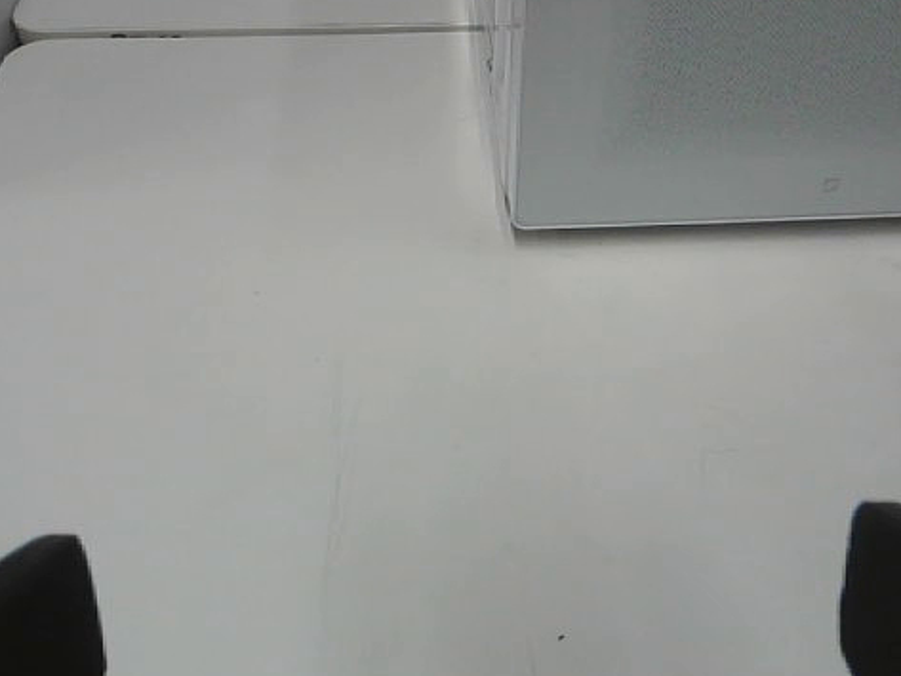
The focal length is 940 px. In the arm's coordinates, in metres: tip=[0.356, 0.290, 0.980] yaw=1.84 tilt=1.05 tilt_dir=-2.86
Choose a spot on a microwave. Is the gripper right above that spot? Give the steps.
Microwave: pixel (677, 82)
Going straight down, the gripper lands: below the picture
Gap right in the picture ≈ 0.099 m
Gap up in the picture ≈ 0.345 m
Picture right, in the arm's axes = (cos(yaw), sin(yaw)) = (cos(1.84), sin(1.84)) = (-0.266, 0.964)
Picture up, in the arm's axes = (-sin(yaw), cos(yaw)) = (-0.964, -0.266)
Move = gap right × picture right + gap up × picture up = 0.099 × (-0.266, 0.964) + 0.345 × (-0.964, -0.266) = (-0.359, 0.004) m
New position = tip + move = (0.356, 0.290) + (-0.359, 0.004) = (-0.003, 0.294) m
Distance to move = √((-0.359)² + 0.004²) = 0.359 m
Lined up (within 0.02 m)? 0.359 ≥ 0.02, so no
